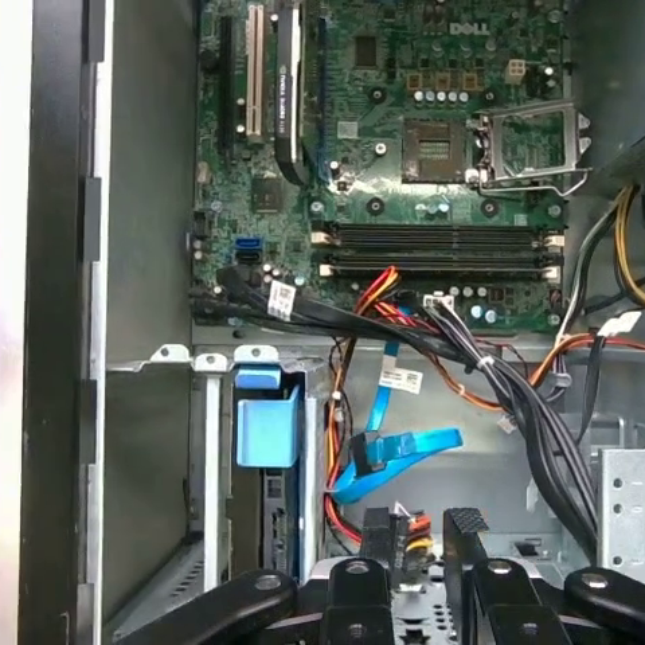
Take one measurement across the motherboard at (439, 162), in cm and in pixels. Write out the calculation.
True size ≈ 24.6 cm
Endpoints: (197, 152), (580, 168)
Size in the image = sqrt((580 - 197)^2 + (168 - 152)^2) = 383 px
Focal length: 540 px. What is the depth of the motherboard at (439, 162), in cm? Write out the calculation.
Depth = focal length * true size / size in the image = 540 * 24.6 / 383 = 34.7 cm
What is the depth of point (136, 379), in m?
0.280
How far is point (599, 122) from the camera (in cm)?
31.2
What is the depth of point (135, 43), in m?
0.260
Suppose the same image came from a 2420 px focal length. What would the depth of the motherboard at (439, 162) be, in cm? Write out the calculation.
Depth = focal length * true size / size in the image = 2420 * 24.6 / 383 = 155.4 cm
